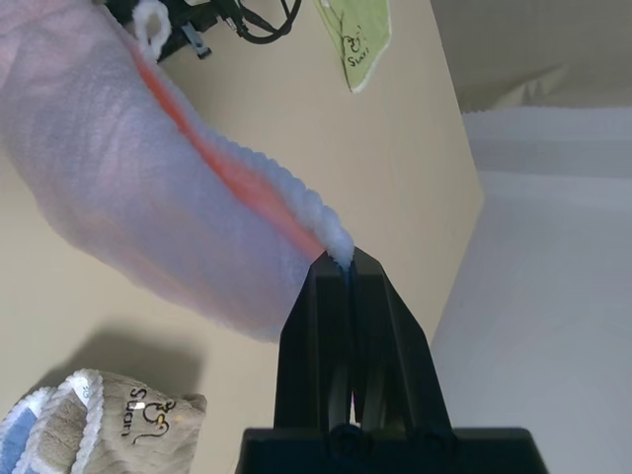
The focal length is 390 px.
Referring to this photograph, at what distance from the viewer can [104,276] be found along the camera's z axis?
0.330 meters

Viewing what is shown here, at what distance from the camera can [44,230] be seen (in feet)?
0.952
